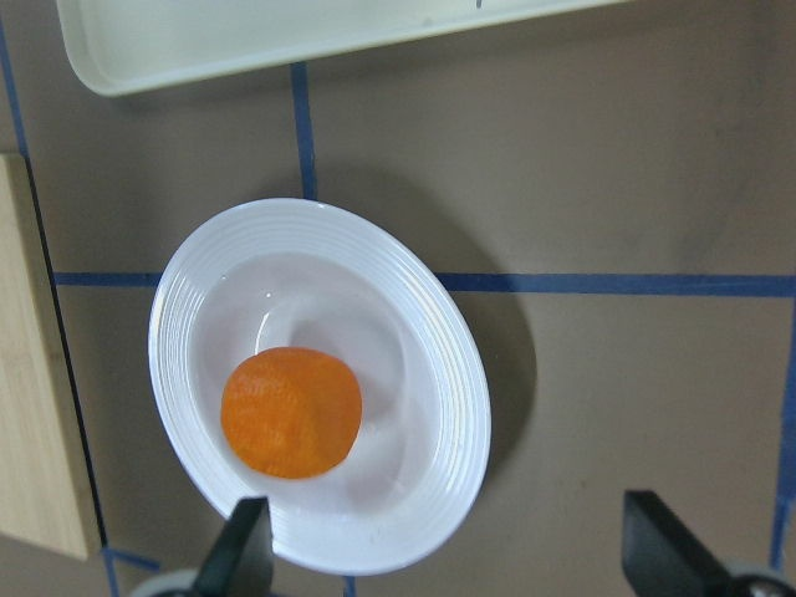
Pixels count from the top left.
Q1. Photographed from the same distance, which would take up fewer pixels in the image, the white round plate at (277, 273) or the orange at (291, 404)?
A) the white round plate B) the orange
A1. B) the orange

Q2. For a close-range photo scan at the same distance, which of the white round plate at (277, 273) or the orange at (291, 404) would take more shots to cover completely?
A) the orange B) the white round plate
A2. B) the white round plate

